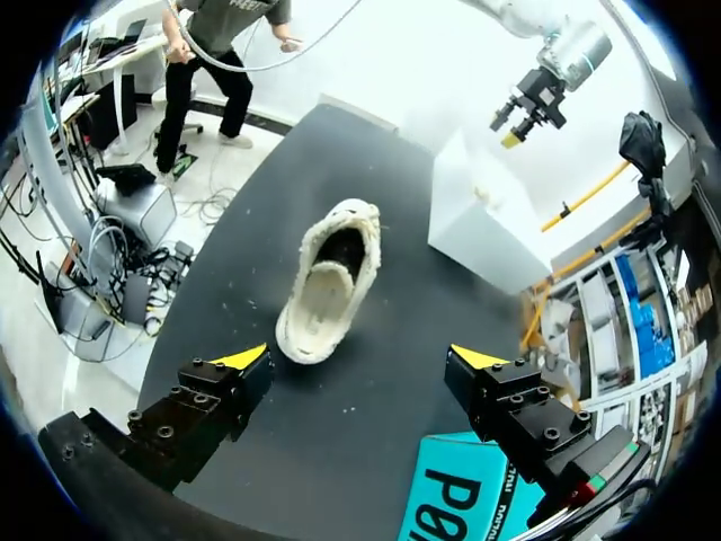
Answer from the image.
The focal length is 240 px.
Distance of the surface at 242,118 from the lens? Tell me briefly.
The depth of the surface at 242,118 is 117.5 cm.
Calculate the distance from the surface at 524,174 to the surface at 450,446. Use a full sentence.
A string stretched from the surface at 524,174 to the surface at 450,446 would measure 177.8 cm.
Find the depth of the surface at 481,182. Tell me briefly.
The surface at 481,182 is at a depth of 69.1 cm.
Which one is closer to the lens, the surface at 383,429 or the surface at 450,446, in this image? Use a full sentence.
Between the surface at 450,446 and the surface at 383,429, the nearer to the camera turns out to be the surface at 450,446.
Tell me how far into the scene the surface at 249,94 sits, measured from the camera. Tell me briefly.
The scene depth at the surface at 249,94 is 102.6 cm.
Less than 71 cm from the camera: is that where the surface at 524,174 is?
no
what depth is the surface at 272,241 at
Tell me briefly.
The surface at 272,241 sits 33.5 cm from the camera.
